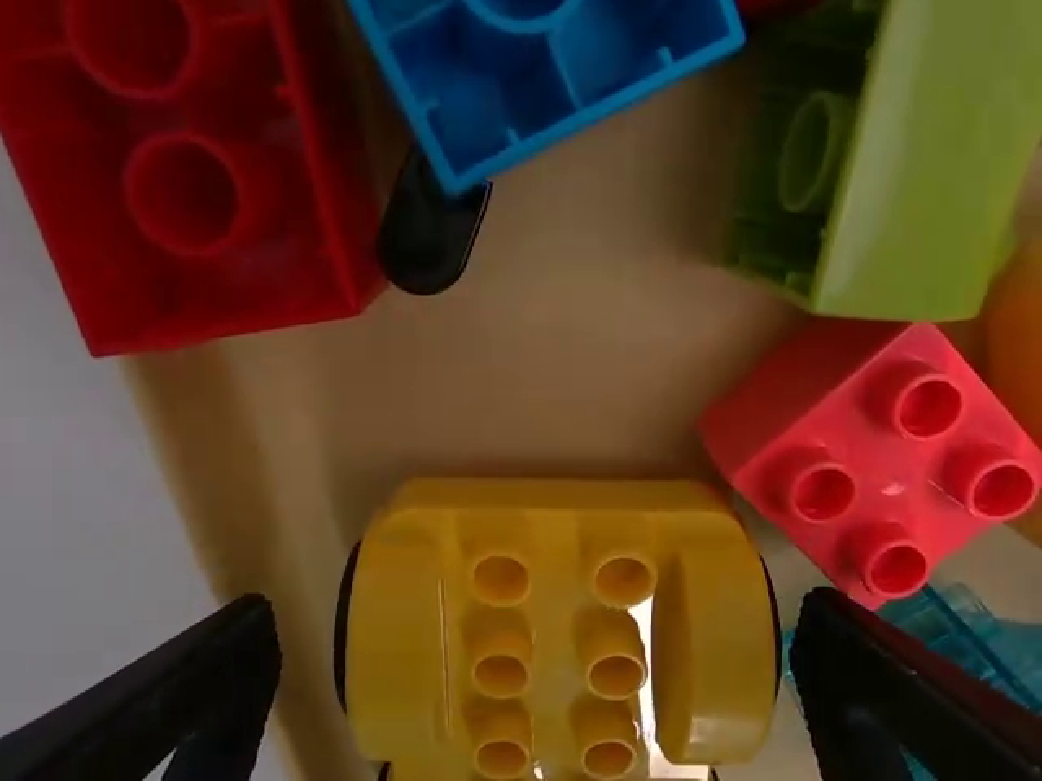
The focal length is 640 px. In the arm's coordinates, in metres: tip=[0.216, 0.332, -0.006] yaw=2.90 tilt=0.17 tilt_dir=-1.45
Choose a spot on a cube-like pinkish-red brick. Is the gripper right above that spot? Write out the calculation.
Cube-like pinkish-red brick: pixel (894, 462)
Where the gripper would land: (538, 627)
Error right in the image ≈ 0.048 m
Error up in the image ≈ 0.028 m
Image right, in the arm's axes = (cos(yaw), sin(yaw)) = (cos(2.90), sin(2.90)) = (-0.971, 0.239)
Image up, in the arm's axes = (-sin(yaw), cos(yaw)) = (-0.239, -0.971)
Move = error right * image right + error up * image up = 0.048 * (-0.971, 0.239) + 0.028 * (-0.239, -0.971) = (-0.053, -0.016) m
New position = tip + move = (0.216, 0.332) + (-0.053, -0.016) = (0.163, 0.316) m
Distance to move = sqrt((-0.053)^2 + (-0.016)^2) = 0.055 m
Lined up (within 0.02 m)? 0.055 >= 0.02, so no
